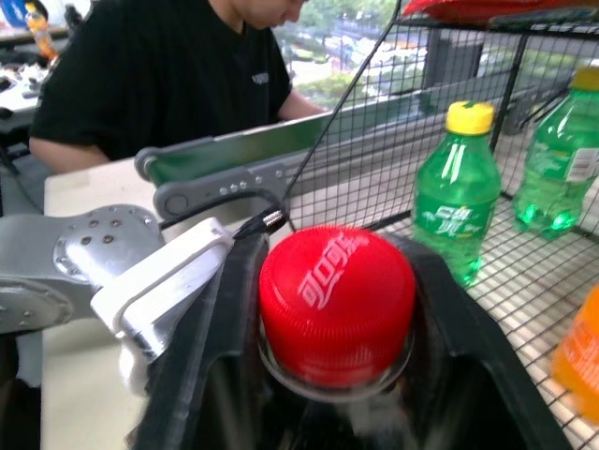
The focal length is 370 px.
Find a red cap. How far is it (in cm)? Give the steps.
Position in the image: (338, 286)
Opposite edges: (337, 227), (337, 387)
Size in pixels = 387 - 227 = 160 px
True size ≈ 3.0 cm
Distance from the camera = focal length × true size / size in pixels = 370 × 3.0 / 160 = 6.9 cm
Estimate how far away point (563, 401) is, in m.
0.230
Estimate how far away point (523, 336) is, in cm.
27.1
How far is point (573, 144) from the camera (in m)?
0.318
